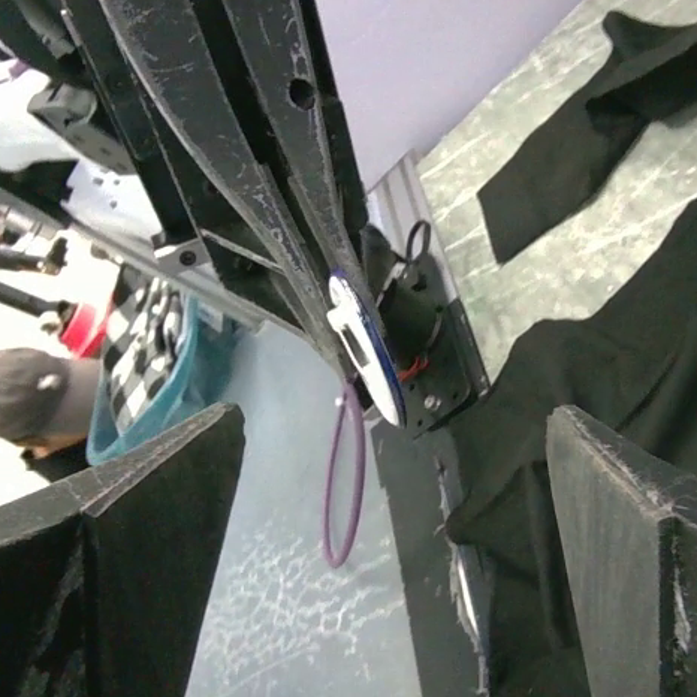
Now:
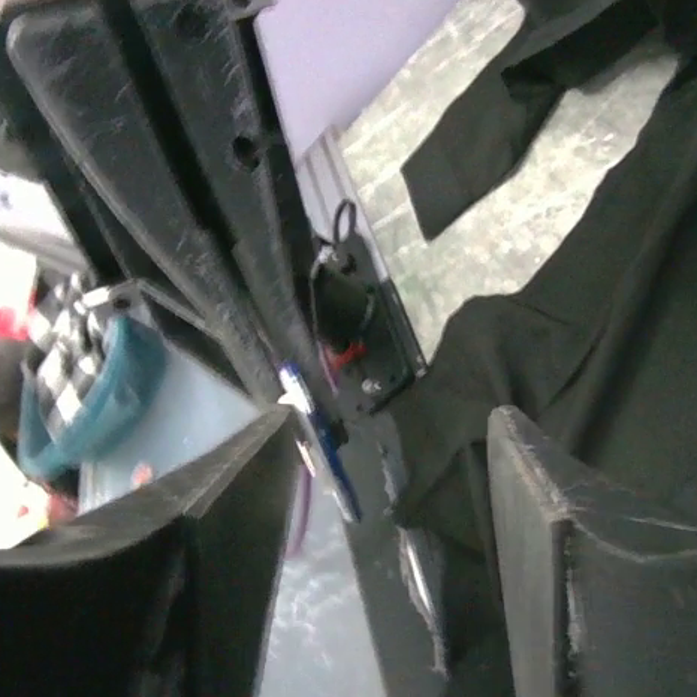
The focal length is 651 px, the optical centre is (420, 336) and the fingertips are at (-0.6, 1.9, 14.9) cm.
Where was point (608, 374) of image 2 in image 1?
[677, 404]
